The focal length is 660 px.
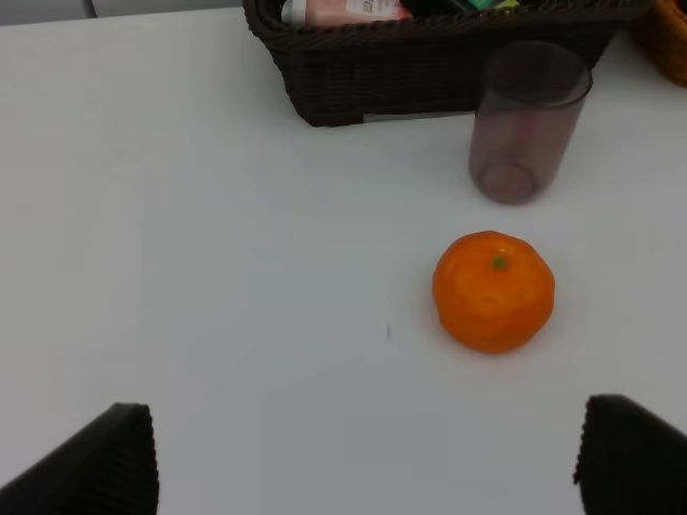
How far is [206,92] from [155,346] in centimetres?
24.8

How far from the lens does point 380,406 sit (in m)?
0.406

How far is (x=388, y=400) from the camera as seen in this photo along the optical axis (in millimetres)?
408

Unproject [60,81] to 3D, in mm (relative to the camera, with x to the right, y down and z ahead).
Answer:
(-251, -156, 586)

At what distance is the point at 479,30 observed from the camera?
47.9 centimetres

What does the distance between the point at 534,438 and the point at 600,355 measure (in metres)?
0.075

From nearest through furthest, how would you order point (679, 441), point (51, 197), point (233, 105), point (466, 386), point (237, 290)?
1. point (679, 441)
2. point (466, 386)
3. point (237, 290)
4. point (51, 197)
5. point (233, 105)

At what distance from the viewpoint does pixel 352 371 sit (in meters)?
0.420

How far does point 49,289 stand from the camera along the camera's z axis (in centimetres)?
45.9

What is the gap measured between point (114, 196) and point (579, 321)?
0.351 m

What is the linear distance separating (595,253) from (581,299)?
42 millimetres

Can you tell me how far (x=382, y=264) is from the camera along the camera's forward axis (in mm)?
468

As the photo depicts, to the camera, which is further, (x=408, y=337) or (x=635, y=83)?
(x=635, y=83)

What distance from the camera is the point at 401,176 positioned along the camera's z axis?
0.517 meters

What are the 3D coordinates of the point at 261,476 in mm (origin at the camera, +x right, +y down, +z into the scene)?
(-47, 126, 382)

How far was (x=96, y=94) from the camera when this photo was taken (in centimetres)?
57.5

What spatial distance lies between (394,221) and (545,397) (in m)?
0.165

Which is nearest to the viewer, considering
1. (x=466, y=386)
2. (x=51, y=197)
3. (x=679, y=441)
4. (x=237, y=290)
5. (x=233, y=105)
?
(x=679, y=441)

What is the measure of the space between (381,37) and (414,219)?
13.2 cm

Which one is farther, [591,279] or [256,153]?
[256,153]

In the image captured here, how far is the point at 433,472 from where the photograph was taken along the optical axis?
1.255 ft

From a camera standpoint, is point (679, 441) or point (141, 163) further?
point (141, 163)

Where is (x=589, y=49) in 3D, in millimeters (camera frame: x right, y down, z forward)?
(186, -158, 504)
